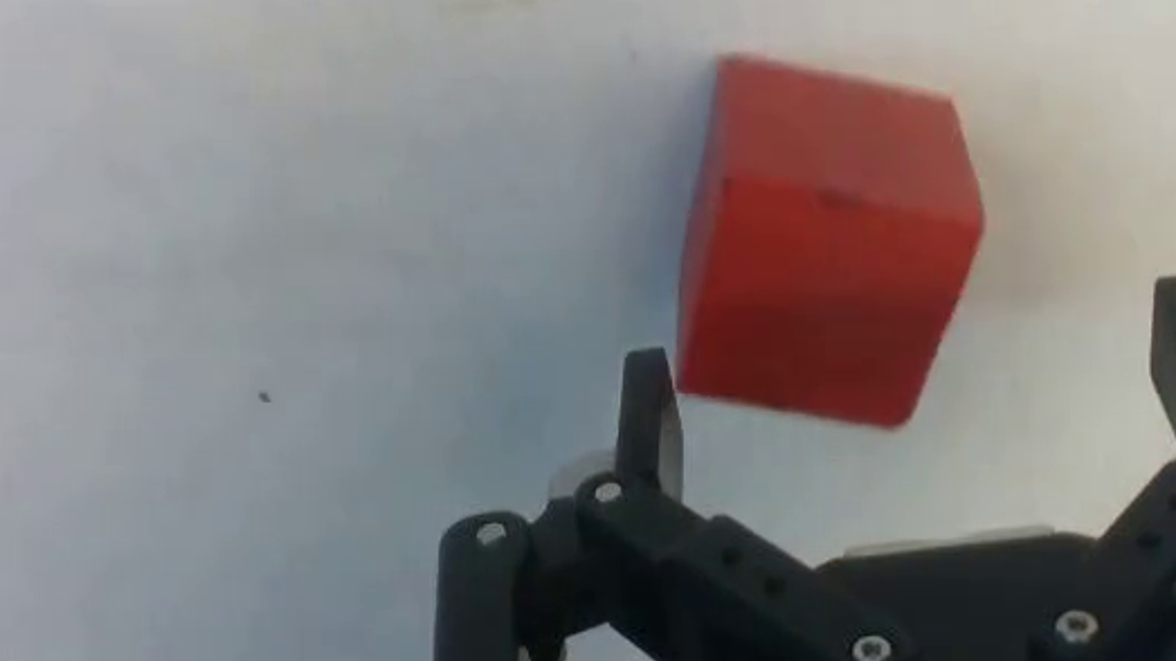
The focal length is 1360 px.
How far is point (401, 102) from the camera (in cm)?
28.1
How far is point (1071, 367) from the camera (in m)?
0.326
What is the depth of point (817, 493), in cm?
35.2
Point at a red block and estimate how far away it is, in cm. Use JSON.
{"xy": [835, 225], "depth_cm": 24.4}
